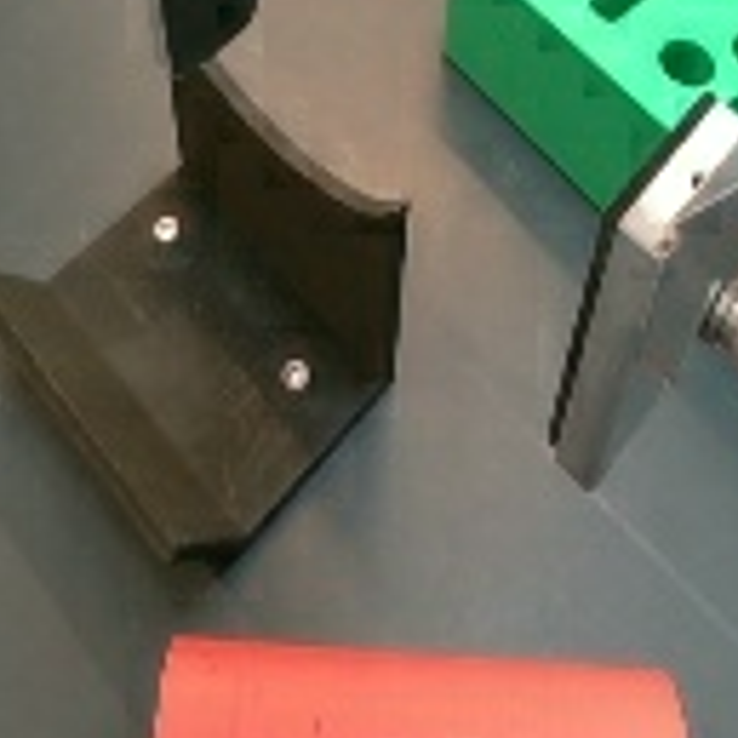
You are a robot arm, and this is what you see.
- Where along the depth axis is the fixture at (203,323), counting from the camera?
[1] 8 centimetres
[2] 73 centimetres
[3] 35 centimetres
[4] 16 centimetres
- 3
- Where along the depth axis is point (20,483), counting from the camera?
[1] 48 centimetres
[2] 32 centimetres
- 2
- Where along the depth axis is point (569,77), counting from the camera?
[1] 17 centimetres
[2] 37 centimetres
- 2
